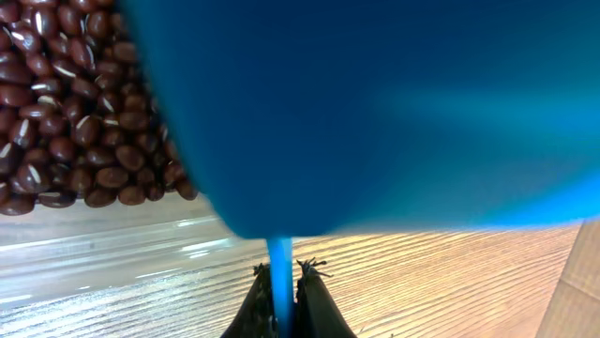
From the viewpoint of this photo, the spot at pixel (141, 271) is 150 mm away.
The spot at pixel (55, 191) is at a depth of 84 mm.
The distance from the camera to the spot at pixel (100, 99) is 89 mm.
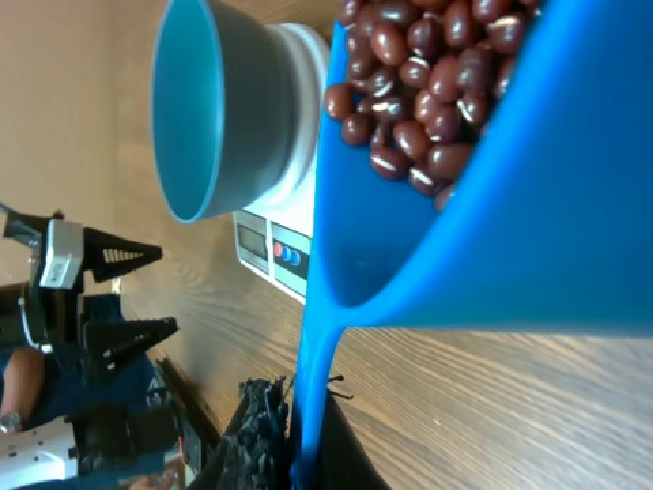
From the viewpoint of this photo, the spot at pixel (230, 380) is 544 mm away.
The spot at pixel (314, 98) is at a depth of 311 mm.
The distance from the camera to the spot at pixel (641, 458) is 191 mm.
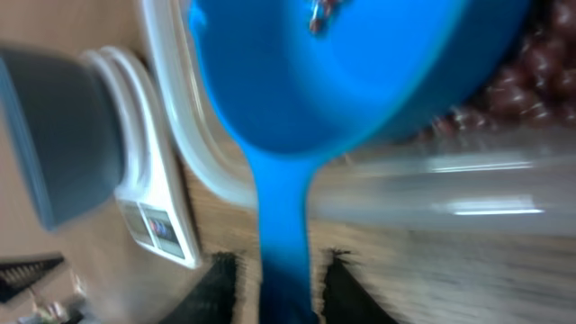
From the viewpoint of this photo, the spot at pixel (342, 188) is 156 mm away.
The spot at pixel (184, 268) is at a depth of 320 mm.
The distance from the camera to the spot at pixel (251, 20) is 108 mm.
